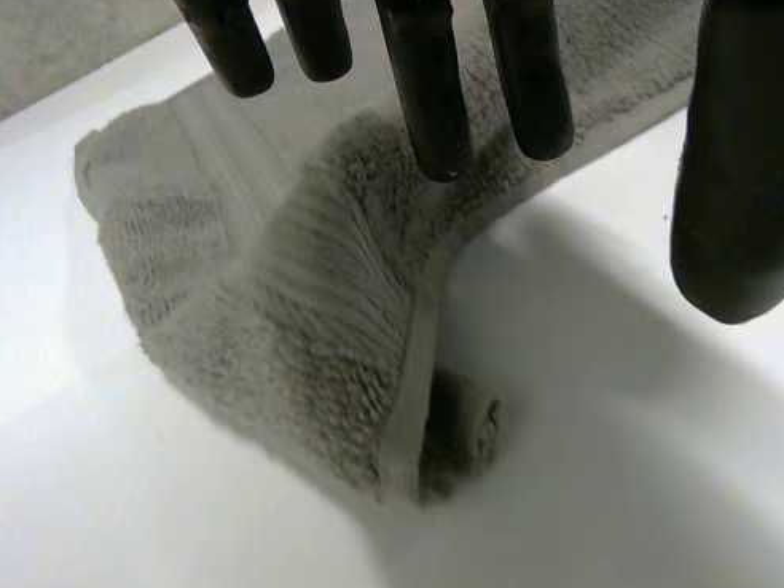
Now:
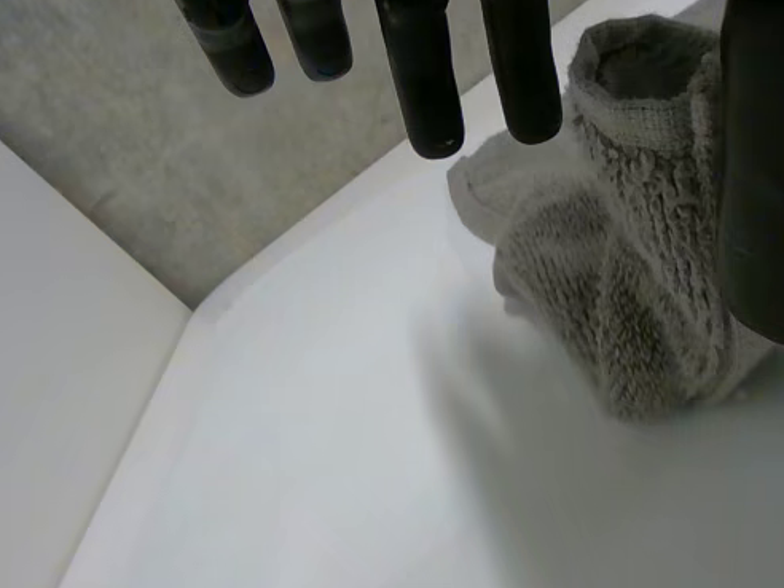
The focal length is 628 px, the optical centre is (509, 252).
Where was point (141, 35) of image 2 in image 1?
out of view
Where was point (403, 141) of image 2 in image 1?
[70, 84]
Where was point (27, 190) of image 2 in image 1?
out of view
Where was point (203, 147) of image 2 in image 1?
out of view
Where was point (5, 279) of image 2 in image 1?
out of view
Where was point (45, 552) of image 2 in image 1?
out of view
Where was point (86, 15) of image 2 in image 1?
out of view
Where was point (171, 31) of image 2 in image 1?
out of view
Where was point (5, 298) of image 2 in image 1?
out of view
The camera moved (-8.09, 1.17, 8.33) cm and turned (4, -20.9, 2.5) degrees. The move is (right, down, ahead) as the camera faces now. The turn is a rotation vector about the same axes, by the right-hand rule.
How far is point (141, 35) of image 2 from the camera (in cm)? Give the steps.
Match in image 1: out of view, so can't triangulate
Depth ≈ 58.1 cm
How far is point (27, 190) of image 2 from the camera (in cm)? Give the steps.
Match in image 1: out of view, so can't triangulate
Depth ≈ 55.6 cm
